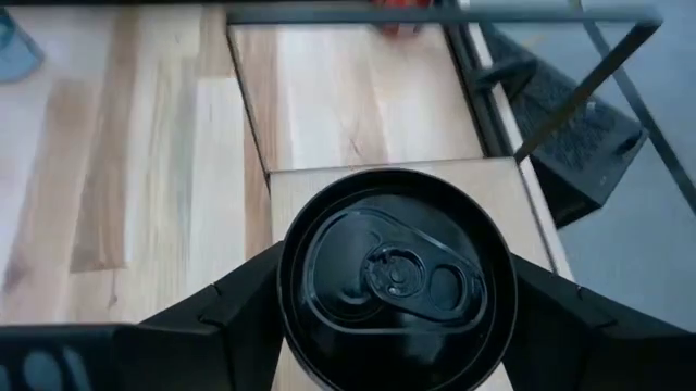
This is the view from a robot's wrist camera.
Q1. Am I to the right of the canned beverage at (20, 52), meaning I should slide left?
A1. yes

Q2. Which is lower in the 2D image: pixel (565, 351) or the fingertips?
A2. pixel (565, 351)

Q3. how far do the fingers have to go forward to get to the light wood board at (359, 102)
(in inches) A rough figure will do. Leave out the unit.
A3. 11

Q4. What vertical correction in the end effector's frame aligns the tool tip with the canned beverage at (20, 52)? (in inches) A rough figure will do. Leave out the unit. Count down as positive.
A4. -3

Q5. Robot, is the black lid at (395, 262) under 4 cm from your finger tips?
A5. yes

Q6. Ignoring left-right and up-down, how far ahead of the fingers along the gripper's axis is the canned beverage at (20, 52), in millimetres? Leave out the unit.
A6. 244

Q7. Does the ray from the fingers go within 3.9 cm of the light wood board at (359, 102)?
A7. yes

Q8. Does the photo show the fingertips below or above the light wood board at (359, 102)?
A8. below

